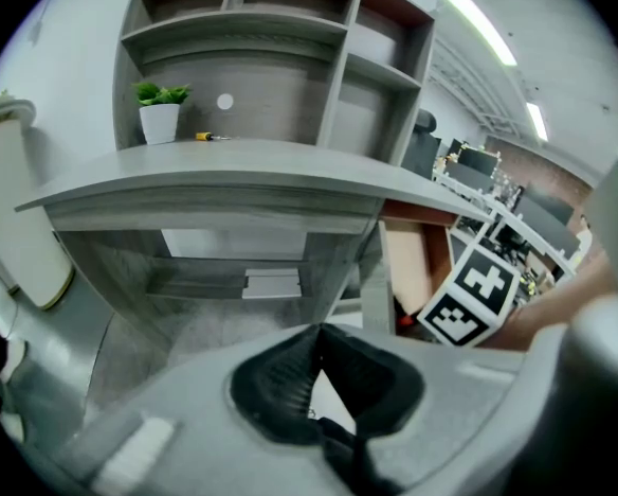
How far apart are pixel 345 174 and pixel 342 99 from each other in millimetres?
458

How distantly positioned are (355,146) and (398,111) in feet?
0.65

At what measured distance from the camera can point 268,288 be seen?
0.53m

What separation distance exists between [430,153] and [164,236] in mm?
1485

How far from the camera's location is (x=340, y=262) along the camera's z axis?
33.5cm

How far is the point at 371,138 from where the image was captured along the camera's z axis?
47.0 cm

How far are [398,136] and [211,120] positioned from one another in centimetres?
59.0

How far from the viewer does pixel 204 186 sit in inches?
5.26

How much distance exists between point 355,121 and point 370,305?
0.55 meters

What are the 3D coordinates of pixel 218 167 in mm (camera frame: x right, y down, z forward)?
(-69, -61, 105)

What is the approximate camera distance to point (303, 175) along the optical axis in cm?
11.7

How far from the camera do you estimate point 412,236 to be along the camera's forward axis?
29.8cm

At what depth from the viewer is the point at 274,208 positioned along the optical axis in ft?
0.56

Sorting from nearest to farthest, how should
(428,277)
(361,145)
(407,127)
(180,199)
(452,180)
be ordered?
(180,199) < (428,277) < (407,127) < (361,145) < (452,180)

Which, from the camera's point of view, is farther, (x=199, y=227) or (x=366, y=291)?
(x=366, y=291)

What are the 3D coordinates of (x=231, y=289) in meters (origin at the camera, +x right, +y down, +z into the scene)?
(-0.259, 0.140, 0.495)

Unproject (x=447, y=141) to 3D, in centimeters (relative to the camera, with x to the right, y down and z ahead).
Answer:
(316.3, -244.9, 252.5)

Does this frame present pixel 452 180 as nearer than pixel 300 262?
No

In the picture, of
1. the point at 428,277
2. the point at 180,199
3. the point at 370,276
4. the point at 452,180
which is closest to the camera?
the point at 180,199

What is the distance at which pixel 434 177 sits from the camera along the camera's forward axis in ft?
6.54

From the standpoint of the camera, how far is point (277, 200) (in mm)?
165

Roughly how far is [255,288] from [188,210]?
408mm

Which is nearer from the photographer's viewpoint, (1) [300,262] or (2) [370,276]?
(2) [370,276]
